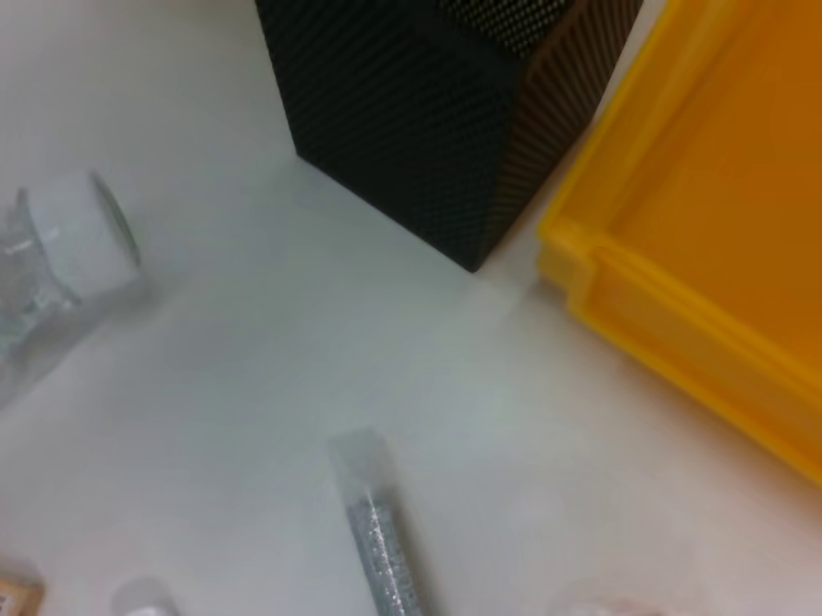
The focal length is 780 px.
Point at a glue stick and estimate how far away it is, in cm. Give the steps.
Location: (379, 538)
Endpoints: (352, 532), (396, 521)
Span in the image = √((396 − 352)² + (532 − 521)²) = 45 px
Real span ≈ 1.3 cm
Distance = focal length × real span / span in the image = 780 × 1.3 / 45 = 22.5 cm
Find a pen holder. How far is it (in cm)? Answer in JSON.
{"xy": [437, 103], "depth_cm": 16.9}
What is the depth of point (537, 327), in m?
0.239
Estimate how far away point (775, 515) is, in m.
0.223
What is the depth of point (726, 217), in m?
0.246
